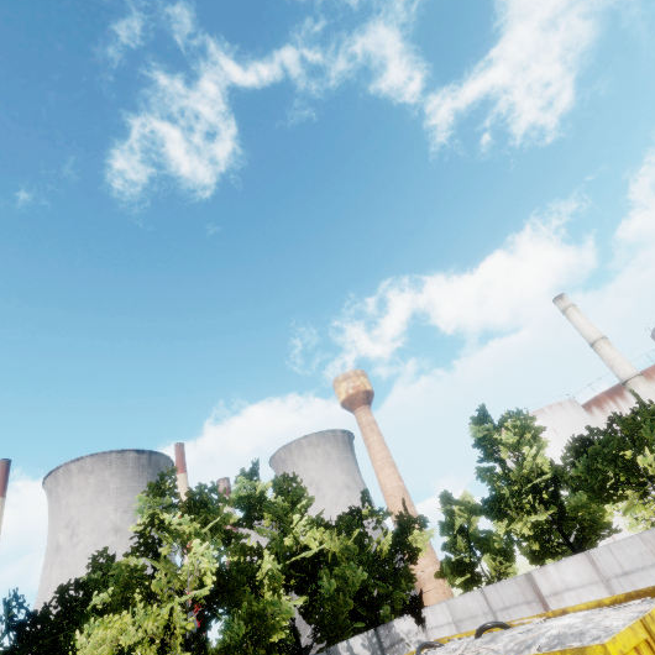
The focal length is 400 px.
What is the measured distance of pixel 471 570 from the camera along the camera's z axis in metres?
23.1

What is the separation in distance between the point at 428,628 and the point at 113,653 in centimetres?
1745

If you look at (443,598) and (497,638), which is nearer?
(497,638)

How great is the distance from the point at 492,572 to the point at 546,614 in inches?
408

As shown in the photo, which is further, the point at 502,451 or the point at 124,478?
the point at 124,478

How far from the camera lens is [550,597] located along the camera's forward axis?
15759 millimetres

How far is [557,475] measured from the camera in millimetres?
17950

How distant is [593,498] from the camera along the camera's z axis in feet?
52.8

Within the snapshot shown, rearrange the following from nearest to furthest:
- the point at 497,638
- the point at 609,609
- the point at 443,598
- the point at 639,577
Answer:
the point at 609,609 → the point at 497,638 → the point at 639,577 → the point at 443,598

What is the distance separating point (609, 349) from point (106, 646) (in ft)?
153

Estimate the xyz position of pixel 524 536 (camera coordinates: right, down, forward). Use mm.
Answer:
(9242, 9908, 18586)

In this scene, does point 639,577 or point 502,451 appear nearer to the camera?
point 639,577

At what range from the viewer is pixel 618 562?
45.3 feet

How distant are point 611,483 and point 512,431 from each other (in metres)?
4.88

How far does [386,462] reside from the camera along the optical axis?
70.3m

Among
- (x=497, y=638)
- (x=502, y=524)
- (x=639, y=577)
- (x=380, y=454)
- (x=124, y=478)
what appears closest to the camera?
(x=497, y=638)

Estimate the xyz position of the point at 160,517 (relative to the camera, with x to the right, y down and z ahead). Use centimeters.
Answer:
(-581, 663, 1364)

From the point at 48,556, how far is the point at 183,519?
262ft

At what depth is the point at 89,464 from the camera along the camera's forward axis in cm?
7596

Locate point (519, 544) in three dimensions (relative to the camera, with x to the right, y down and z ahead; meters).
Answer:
(8.89, 10.12, 18.33)

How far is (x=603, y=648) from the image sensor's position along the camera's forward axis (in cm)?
762

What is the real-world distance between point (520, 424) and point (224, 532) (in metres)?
15.8

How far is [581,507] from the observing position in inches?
715
